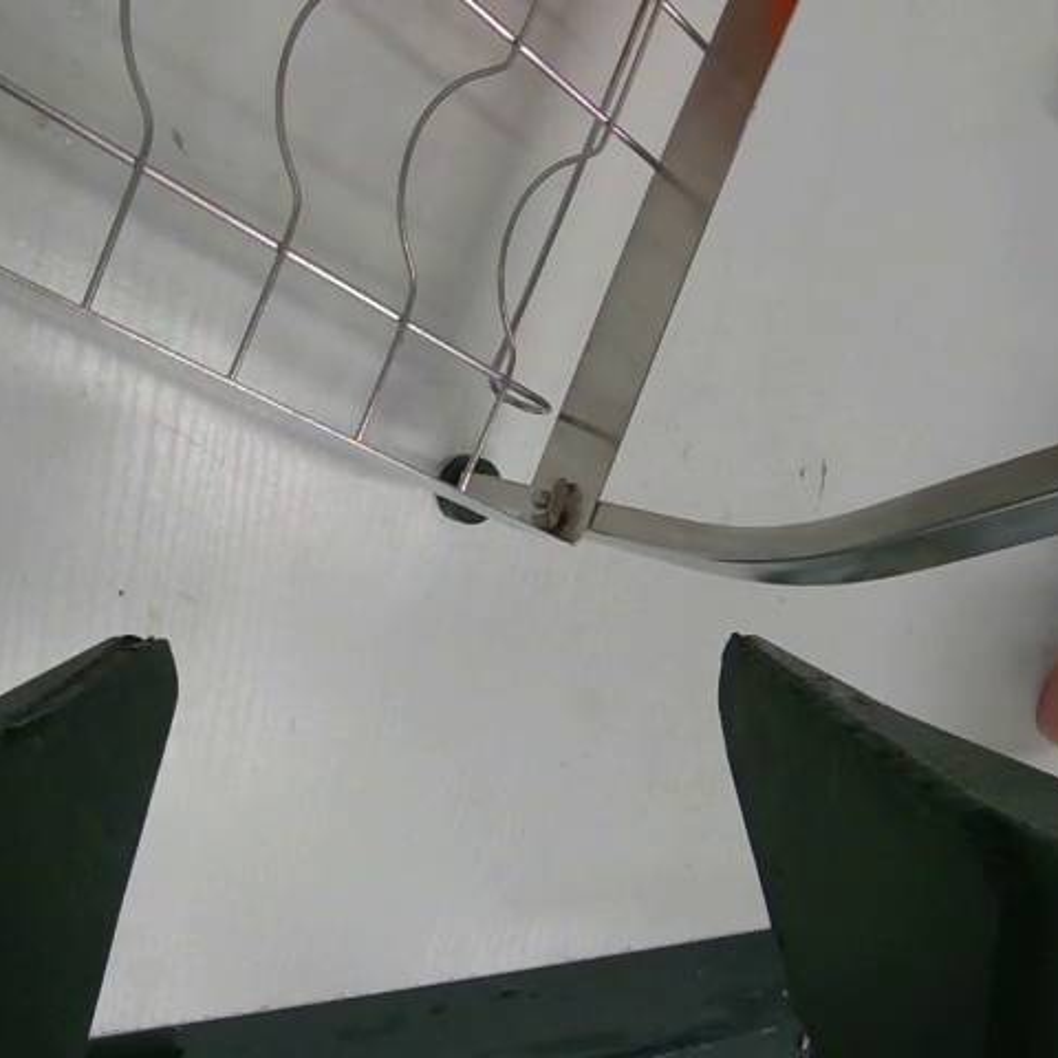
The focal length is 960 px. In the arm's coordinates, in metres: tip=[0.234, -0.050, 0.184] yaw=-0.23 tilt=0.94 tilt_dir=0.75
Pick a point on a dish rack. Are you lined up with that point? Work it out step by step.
Dish rack: at (393, 373)
Going straight down, the gripper lands at: (119, 540)
Gap right in the picture: about 0.088 m
Gap up in the picture: about 0.048 m
Picture right, in the arm's axes = (cos(yaw), sin(yaw)) = (cos(-0.23), sin(-0.23)) = (0.974, -0.228)
Picture up, in the arm's axes = (-sin(yaw), cos(yaw)) = (0.228, 0.974)
Move = gap right * picture right + gap up * picture up = 0.088 * (0.974, -0.228) + 0.048 * (0.228, 0.974) = (0.097, 0.027) m
Goal = tip + move = (0.234, -0.050) + (0.097, 0.027) = (0.331, -0.023) m
Distance to move = sqrt(0.097^2 + 0.027^2) = 0.101 m
Lined up (within 0.02 m)? 0.101 >= 0.02, so no
